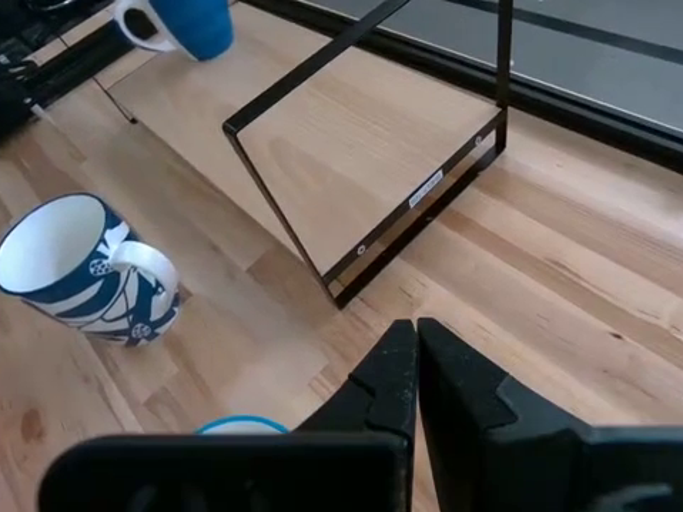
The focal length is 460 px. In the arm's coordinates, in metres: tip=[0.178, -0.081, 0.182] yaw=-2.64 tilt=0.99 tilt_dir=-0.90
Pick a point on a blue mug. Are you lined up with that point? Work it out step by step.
Blue mug: pixel (109, 285)
Spot straight below the gripper: (475, 483)
Offset right in the picture ≈ -0.222 m
Offset up in the picture ≈ 0.114 m
Picture right, in the arm's axes = (cos(yaw), sin(yaw)) = (cos(-2.64), sin(-2.64)) = (-0.877, -0.481)
Picture up, in the arm's axes = (-sin(yaw), cos(yaw)) = (0.481, -0.877)
Move = offset right * picture right + offset up * picture up = -0.222 * (-0.877, -0.481) + 0.114 * (0.481, -0.877) = (0.250, 0.007) m
Goal = tip + move = (0.178, -0.081) + (0.250, 0.007) = (0.428, -0.074) m
Distance to move = sqrt(0.250^2 + 0.007^2) = 0.250 m
Lined up (within 0.02 m)? 0.250 >= 0.02, so no
